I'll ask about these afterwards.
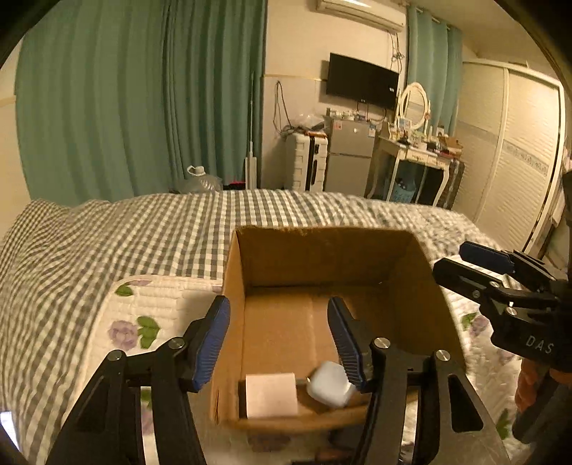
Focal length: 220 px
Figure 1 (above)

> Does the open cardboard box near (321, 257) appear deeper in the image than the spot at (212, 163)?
No.
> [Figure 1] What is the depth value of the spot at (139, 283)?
267 mm.
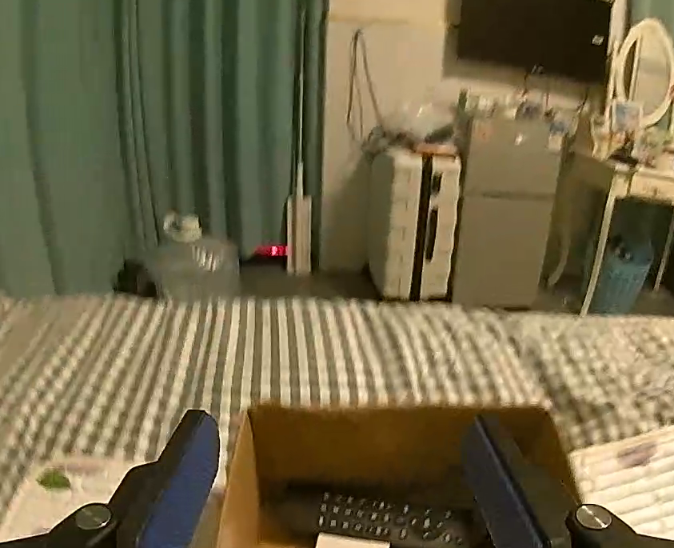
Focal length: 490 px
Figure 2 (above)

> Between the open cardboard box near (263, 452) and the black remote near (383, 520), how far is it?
105 mm.
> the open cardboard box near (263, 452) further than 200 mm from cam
Yes.
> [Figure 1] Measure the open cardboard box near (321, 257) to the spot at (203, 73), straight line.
2028 mm.
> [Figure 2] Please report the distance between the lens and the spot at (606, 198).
1739 mm.
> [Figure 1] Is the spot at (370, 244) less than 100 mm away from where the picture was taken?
No.
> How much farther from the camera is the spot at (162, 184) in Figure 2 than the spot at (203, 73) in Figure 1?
708 mm.
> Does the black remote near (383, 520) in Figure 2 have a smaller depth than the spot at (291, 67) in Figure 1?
Yes.
